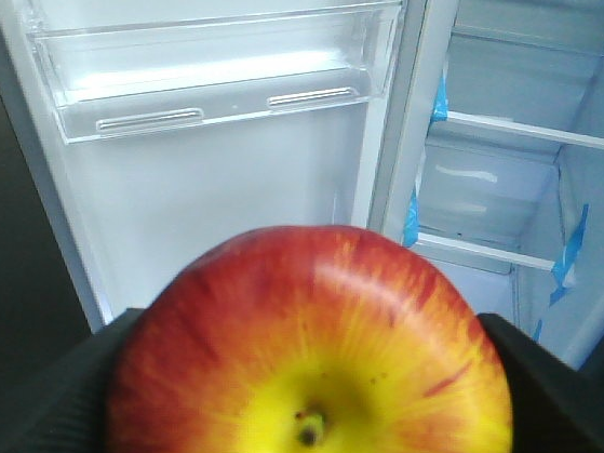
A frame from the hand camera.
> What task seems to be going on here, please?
A piece of fruit appears to be being moved at an open refrigerator.
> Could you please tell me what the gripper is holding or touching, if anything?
A round red and yellow fruit
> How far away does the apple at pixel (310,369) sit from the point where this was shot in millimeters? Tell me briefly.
It's roughly 88 mm from the lens.
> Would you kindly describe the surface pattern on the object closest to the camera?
It has a glossy skin with deep red areas blending into streaky yellow patches, plus a few dark spots.
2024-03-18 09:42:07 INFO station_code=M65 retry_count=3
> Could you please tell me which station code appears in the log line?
M65
